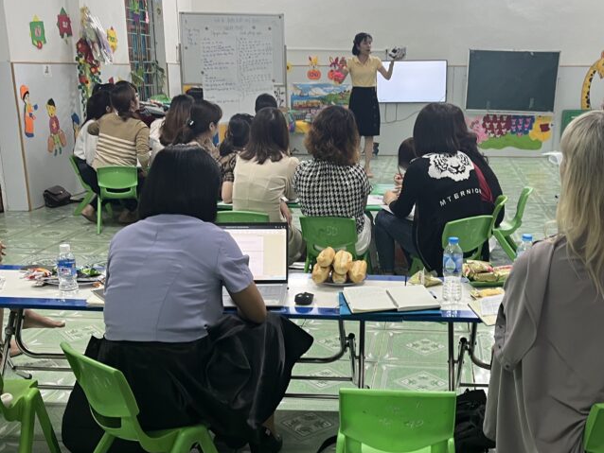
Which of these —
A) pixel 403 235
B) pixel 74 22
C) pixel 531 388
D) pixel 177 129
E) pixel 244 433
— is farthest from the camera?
pixel 74 22

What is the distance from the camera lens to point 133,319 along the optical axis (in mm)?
2402

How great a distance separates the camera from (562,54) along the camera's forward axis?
11.2 m

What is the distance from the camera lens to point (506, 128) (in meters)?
11.5

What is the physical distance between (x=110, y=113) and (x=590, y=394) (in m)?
5.78

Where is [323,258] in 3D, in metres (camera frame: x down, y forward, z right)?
(0.14, 3.13, 0.09)

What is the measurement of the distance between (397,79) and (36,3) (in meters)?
5.60

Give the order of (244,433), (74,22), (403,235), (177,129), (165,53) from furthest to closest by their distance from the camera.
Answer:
(165,53), (74,22), (177,129), (403,235), (244,433)

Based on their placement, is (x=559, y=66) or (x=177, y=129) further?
(x=559, y=66)

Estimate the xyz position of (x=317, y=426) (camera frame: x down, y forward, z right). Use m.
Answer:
(0.88, 3.15, 0.07)

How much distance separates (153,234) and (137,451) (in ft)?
3.20

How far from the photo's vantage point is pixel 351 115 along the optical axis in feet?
13.6

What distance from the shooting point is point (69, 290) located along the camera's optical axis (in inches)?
120

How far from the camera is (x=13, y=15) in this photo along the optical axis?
7.37m

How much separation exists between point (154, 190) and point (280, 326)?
684 mm

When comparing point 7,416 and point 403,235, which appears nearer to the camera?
point 7,416

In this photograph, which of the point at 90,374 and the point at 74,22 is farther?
the point at 74,22

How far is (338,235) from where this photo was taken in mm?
4057

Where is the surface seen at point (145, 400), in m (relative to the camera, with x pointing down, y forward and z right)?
(0.57, 2.39, -0.51)

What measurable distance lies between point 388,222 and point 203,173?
237 centimetres

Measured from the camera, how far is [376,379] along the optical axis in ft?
11.9

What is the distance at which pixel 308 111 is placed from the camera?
11.6 metres

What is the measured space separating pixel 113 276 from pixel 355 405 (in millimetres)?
929
